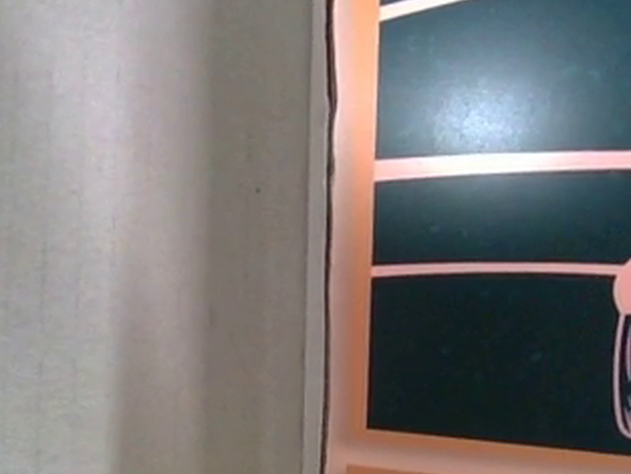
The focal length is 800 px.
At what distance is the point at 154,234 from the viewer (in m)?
0.121

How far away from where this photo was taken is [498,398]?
0.436 metres

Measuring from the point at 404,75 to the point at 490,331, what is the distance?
0.468 ft

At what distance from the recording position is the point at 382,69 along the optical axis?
1.178 feet

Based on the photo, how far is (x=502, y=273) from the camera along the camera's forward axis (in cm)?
39.8

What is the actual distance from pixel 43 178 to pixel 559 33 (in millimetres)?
272

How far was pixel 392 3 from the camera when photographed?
0.345 m

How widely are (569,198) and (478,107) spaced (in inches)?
2.40

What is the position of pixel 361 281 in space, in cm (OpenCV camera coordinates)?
(2.4, 2.4, 41.3)

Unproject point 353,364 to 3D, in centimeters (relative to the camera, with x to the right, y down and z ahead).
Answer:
(2.1, 7.1, 43.9)

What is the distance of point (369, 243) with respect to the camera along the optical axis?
0.401 m

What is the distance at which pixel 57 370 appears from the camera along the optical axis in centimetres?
11.7

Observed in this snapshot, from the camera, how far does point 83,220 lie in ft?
0.392

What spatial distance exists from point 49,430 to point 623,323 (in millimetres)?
345

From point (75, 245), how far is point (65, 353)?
1.6cm

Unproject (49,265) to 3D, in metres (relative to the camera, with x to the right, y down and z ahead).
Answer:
(-0.040, 0.004, 0.118)

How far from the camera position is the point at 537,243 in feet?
1.268

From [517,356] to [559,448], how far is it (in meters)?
0.070
